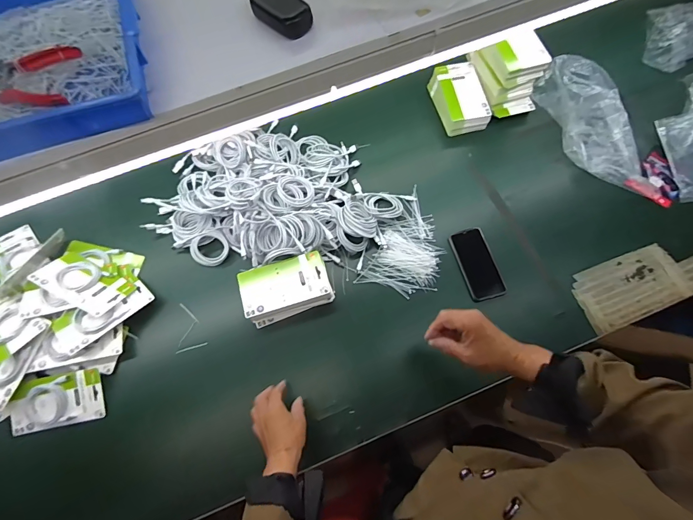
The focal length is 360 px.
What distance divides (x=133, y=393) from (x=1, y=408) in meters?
0.219

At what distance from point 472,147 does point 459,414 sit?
2.744 ft

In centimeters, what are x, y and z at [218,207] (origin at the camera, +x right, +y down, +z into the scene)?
(-28.0, -11.5, 79.0)

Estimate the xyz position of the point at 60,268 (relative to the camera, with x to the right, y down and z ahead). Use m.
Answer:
(-0.603, 0.019, 0.759)

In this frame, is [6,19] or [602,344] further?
[602,344]

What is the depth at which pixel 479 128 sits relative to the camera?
0.912m

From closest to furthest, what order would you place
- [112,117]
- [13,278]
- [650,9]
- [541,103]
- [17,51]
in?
[112,117], [17,51], [13,278], [541,103], [650,9]

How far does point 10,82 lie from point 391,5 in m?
0.482

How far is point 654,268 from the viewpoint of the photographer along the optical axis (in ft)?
2.465

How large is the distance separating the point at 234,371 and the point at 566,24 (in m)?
1.484

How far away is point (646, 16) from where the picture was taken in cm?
103.8

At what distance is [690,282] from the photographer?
731mm

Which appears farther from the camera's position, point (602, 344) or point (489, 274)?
point (602, 344)

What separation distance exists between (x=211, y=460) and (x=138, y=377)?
26.1 cm

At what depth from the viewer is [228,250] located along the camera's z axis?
830 mm

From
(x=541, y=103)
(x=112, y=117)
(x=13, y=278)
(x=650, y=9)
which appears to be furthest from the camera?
(x=650, y=9)

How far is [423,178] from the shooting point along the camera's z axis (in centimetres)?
97.0

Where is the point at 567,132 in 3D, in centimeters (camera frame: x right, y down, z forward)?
(53.7, -31.1, 87.8)

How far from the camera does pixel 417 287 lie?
0.788 metres

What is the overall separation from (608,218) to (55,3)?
1.145 meters

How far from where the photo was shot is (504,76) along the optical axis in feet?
2.715

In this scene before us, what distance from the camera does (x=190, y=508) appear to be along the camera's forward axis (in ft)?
2.717
